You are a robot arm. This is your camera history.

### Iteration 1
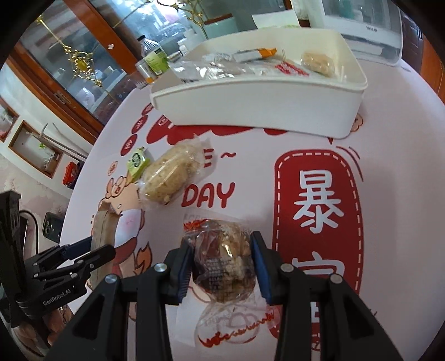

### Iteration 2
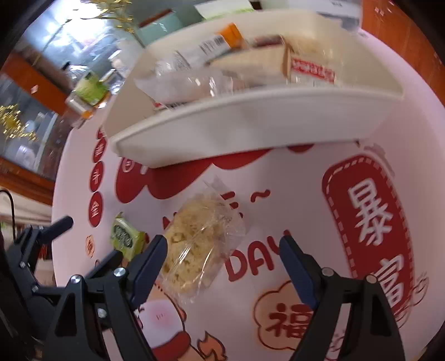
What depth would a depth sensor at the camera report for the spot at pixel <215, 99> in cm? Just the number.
10.2
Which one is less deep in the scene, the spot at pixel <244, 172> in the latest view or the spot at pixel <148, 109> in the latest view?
spot at pixel <244, 172> in the latest view
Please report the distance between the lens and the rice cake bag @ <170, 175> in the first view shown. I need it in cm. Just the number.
20.2
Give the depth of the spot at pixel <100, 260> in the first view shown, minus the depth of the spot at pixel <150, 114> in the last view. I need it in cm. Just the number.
-9.1
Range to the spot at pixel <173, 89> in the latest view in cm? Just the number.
10.1
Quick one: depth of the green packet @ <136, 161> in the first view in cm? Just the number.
26.7
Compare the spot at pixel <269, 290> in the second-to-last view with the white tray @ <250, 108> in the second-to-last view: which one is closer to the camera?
spot at pixel <269, 290> in the second-to-last view
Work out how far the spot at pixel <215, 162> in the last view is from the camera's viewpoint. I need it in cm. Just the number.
18.9
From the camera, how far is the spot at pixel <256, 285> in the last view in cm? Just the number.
14.0
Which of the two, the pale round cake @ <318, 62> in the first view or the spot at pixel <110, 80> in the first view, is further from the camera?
spot at pixel <110, 80> in the first view
